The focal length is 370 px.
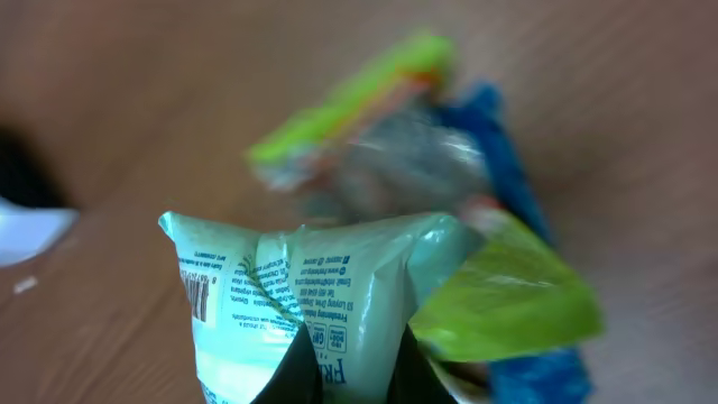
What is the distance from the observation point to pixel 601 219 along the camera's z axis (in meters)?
0.199

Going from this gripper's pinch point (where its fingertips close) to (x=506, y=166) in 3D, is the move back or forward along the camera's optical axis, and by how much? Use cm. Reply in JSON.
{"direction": "forward", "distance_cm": 10.3}

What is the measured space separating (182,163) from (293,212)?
104mm

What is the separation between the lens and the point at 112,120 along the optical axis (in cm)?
30.5

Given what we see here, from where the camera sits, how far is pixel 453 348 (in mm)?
198

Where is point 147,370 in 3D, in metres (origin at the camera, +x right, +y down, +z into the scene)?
(-0.199, 0.163, 0.344)

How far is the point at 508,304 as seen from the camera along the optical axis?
0.181 meters

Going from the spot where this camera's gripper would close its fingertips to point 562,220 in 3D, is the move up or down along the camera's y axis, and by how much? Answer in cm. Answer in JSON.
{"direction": "up", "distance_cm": 2.3}

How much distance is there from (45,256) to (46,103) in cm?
15.3

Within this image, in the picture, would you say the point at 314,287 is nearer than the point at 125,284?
Yes

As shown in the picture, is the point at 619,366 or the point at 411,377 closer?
the point at 411,377

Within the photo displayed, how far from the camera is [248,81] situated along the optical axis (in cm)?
25.7

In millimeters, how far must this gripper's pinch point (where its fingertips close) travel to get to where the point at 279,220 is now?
183

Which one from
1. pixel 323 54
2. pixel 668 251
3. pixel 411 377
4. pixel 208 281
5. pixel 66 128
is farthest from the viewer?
pixel 66 128

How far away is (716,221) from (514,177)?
0.099m

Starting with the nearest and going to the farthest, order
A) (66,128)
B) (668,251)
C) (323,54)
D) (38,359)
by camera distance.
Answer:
(668,251) < (323,54) < (66,128) < (38,359)

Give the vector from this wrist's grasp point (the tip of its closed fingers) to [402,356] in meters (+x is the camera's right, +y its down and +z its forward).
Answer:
(0.009, -0.005, -0.026)

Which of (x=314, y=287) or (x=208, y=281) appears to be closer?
(x=314, y=287)

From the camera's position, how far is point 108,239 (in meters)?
0.331

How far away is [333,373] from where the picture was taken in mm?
65

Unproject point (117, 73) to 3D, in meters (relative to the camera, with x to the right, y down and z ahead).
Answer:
(-0.195, -0.104, 0.295)

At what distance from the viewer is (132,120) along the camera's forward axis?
0.298m

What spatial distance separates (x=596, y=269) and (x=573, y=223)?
2.9 cm

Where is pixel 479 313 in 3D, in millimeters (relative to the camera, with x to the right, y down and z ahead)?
(64, 59, 189)

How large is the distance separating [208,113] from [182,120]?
0.084 ft

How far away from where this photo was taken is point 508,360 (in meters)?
0.189

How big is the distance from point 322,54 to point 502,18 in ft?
0.357
